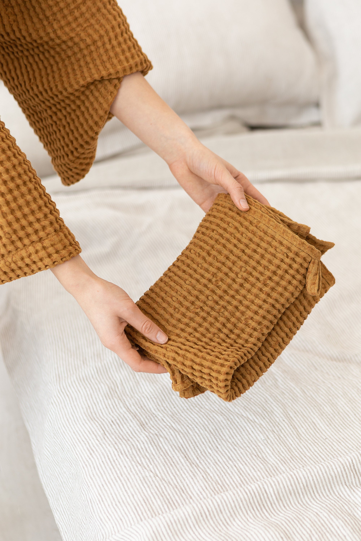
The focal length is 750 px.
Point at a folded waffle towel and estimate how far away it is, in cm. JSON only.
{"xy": [234, 299], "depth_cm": 91.8}
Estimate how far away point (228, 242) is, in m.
0.946
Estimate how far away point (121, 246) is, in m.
1.284
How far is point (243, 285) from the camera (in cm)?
92.2
